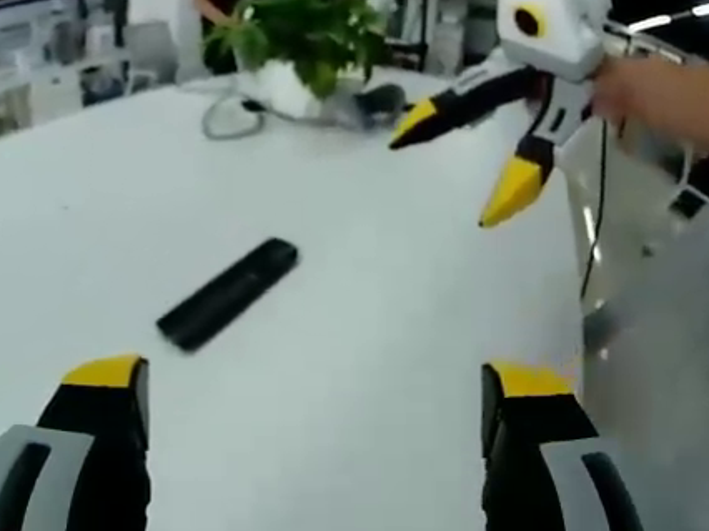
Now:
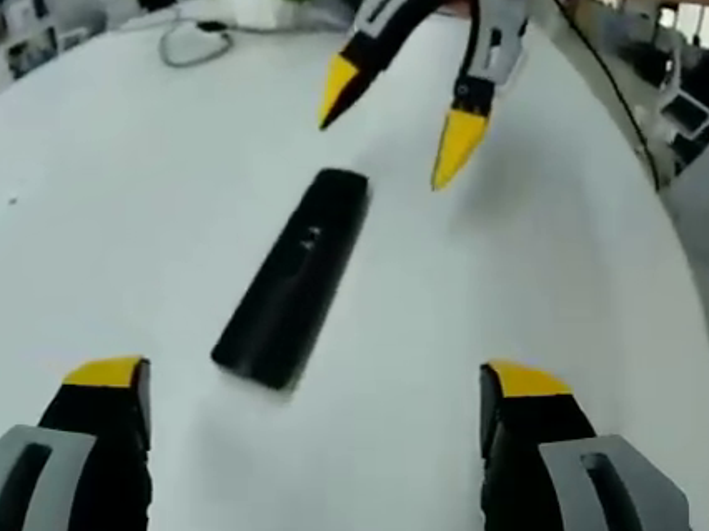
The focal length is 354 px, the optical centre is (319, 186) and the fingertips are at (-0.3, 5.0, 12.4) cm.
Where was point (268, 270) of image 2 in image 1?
[213, 287]
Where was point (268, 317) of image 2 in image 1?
[201, 311]
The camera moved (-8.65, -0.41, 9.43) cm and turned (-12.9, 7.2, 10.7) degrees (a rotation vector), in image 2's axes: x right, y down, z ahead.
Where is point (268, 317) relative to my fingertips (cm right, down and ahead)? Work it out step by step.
Same point in image 1: (201, 311)
Lens distortion: too large to triangulate
Depth ~ 16.3 cm
Right of the camera ~ -2.4 cm
Down from the camera ~ 6.3 cm
From the fingertips = (right, down, depth) - fingertips = (-2.4, 6.3, 16.3) - (-0.3, 5.0, 12.4) = (-2.1, 1.3, 3.9) cm
Is that point where the fingertips would close? no
